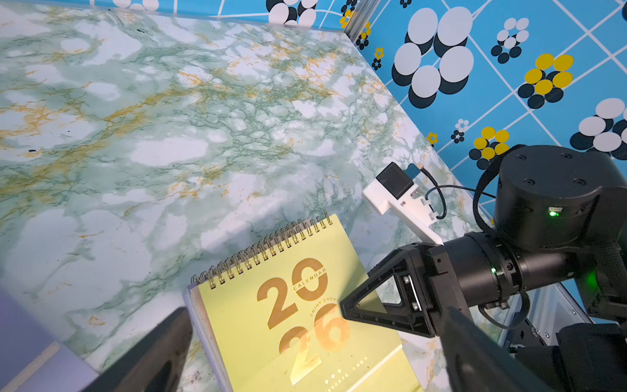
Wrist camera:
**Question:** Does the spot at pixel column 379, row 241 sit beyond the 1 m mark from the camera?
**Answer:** no

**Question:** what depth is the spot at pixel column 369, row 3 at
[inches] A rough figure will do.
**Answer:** 27 in

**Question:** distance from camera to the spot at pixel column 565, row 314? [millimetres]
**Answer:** 549 mm

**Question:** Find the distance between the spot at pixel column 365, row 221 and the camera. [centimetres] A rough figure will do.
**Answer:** 42 cm

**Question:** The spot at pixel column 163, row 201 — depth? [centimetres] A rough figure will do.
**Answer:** 28 cm

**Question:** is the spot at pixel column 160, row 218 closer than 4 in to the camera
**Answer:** no

